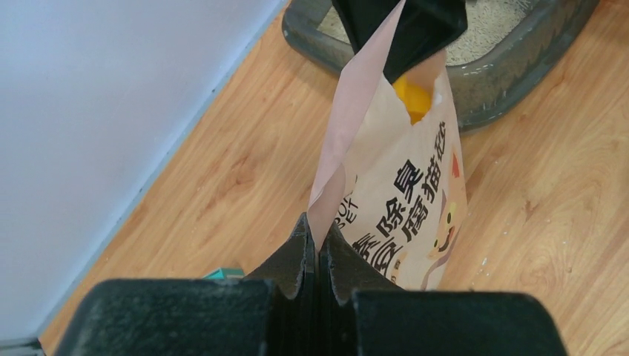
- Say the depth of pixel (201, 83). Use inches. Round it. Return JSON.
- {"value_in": 23}
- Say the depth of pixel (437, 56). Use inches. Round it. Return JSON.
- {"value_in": 7}
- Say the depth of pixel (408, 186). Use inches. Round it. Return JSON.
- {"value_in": 7}
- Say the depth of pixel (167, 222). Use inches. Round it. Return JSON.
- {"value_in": 21}
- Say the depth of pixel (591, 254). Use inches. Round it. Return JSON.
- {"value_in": 12}
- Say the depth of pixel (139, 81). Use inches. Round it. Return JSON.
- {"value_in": 20}
